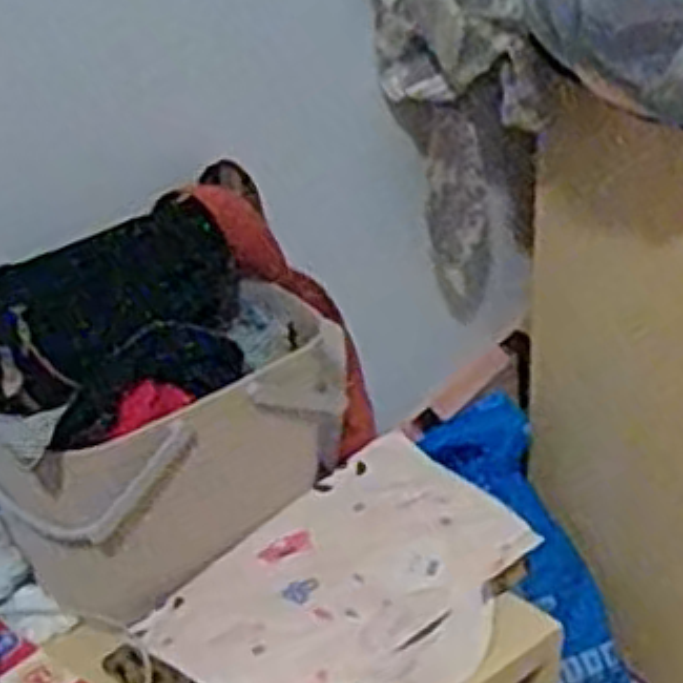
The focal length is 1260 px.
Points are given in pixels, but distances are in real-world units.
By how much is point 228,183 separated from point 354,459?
24.3 cm

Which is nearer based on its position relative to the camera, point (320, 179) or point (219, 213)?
point (219, 213)

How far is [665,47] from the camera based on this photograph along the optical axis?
2.828 ft

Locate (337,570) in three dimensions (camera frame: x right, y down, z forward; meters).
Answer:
(-0.003, 0.171, 0.929)

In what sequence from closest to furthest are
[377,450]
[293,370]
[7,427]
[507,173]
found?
[7,427] → [293,370] → [377,450] → [507,173]

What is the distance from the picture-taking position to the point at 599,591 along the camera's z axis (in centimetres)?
133.8

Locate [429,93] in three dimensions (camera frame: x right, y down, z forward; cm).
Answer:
(7.6, -21.3, 111.6)

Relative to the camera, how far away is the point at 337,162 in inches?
48.36

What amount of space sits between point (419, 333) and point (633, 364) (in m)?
0.23

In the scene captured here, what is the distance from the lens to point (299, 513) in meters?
0.99

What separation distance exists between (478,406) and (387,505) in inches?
13.35

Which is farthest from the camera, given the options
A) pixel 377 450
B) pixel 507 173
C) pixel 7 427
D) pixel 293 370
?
pixel 507 173

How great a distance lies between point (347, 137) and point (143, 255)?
325 mm

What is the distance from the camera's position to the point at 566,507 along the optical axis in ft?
4.39

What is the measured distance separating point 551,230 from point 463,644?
471mm

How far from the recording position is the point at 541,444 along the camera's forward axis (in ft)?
4.38

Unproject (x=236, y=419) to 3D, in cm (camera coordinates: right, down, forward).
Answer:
(-7.7, 5.7, 91.8)

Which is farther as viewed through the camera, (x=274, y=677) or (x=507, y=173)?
(x=507, y=173)

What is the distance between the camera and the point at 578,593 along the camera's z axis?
4.315 feet

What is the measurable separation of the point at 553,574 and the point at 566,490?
3.63 inches

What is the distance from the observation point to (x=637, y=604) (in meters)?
1.31

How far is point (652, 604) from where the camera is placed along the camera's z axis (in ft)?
4.28

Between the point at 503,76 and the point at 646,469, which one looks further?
the point at 646,469
